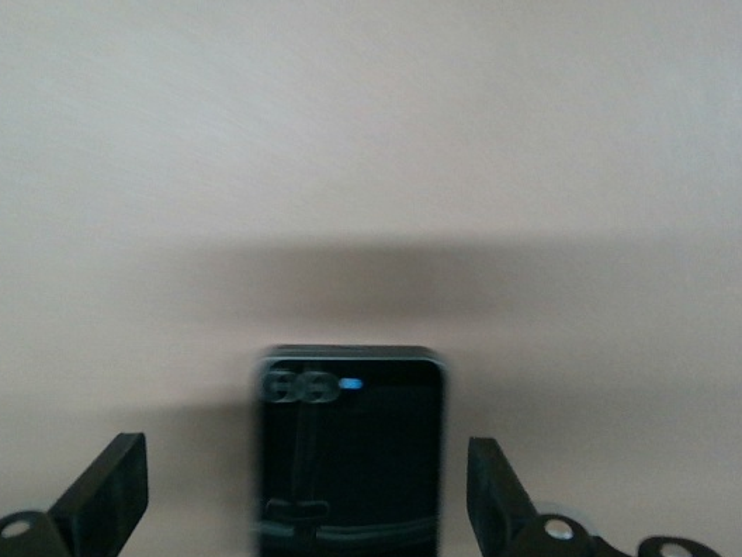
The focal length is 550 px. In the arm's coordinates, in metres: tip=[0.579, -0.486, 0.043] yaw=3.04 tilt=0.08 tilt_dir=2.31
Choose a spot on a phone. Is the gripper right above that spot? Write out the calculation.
Phone: pixel (349, 415)
Where the gripper would land: (308, 405)
Error right in the image ~ 0.014 m
Error up in the image ~ -0.004 m
Image right, in the arm's axes = (cos(yaw), sin(yaw)) = (cos(3.04), sin(3.04)) = (-0.995, 0.101)
Image up, in the arm's axes = (-sin(yaw), cos(yaw)) = (-0.101, -0.995)
Move = error right * image right + error up * image up = 0.014 * (-0.995, 0.101) + (-0.004) * (-0.101, -0.995) = (-0.014, 0.005) m
New position = tip + move = (0.579, -0.486) + (-0.014, 0.005) = (0.565, -0.481) m
Distance to move = sqrt((-0.014)**2 + 0.005**2) = 0.015 m
Lined up (within 0.02 m)? 0.015 < 0.02, so yes
